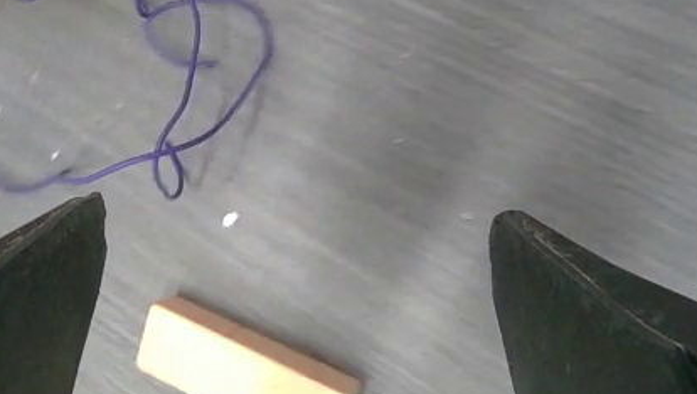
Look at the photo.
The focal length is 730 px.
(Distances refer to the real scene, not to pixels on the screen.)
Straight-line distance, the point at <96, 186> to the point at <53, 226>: 0.157 meters.
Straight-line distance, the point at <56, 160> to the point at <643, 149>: 0.209 meters.
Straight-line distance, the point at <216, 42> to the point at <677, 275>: 0.162 meters.
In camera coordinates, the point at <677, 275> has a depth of 0.207 meters.
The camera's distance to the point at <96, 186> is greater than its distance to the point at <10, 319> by 0.170 meters.
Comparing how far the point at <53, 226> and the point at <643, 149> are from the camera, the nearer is the point at <53, 226>.
